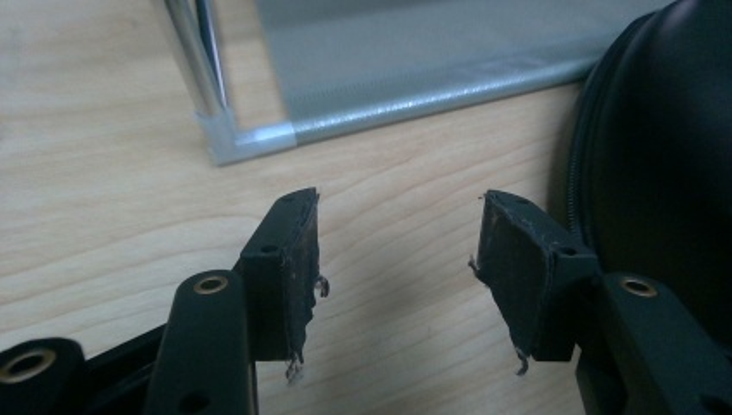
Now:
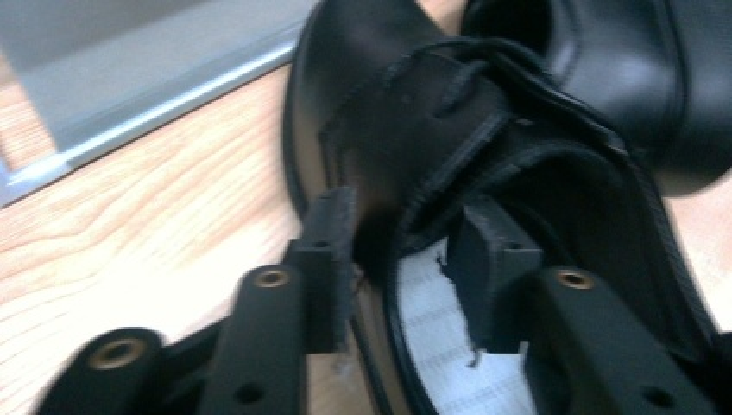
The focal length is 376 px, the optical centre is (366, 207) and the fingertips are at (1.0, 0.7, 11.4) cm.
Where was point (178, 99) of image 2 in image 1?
[426, 96]
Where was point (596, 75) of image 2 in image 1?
out of view
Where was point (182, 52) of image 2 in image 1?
[435, 44]
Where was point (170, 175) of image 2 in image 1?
[400, 183]
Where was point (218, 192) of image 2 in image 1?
[458, 224]
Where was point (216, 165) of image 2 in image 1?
[458, 187]
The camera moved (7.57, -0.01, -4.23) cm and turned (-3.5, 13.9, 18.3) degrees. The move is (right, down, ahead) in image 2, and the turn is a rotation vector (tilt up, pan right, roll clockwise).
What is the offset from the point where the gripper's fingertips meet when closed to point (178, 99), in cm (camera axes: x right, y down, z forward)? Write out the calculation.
Same point in image 1: (426, 96)
Lens distortion: small
Without the rotation = (426, 96) rotated by (3.5, -13.9, -18.3) degrees = (294, 72)
Shift in x = 294 - 178 = 116 px
Pixels from centre = 294 - 366 = -72 px
Depth = (focal length * move right - pixels from centre * move ahead) / shift = (376 * 7.57 - (-72) * (-4.23)) / 116 = (2846.32 - 304.56) / 116 = 2541.76 / 116 = 21.9 cm
Right of the camera = (x - centre x) * depth / focal length = (178 - 366) * 21.9 / 376 = -10.9 cm
Down from the camera = (y - centre y) * depth / focal length = (99 - 207) * 21.9 / 376 = -6.3 cm
From the fingertips = (right, down, depth) - fingertips = (-10.9, -6.3, 21.9) - (1.0, 0.7, 11.4) = (-11.9, -7.0, 10.5) cm
If I closed now, would that point be between the fingertips? no
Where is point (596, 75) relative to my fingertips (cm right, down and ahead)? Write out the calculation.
Same point in image 1: out of view, so can't triangulate
Estimated depth ≈ 13.2 cm
Right of the camera = (x - centre x) * depth / focal length = (596 - 366) * 13.2 / 376 = 8.1 cm
Down from the camera = (y - centre y) * depth / focal length = (75 - 207) * 13.2 / 376 = -4.6 cm
From the fingertips = (right, down, depth) - fingertips = (8.1, -4.6, 13.2) - (1.0, 0.7, 11.4) = (7.1, -5.3, 1.8) cm
If I closed now, would that point be between the fingertips? no
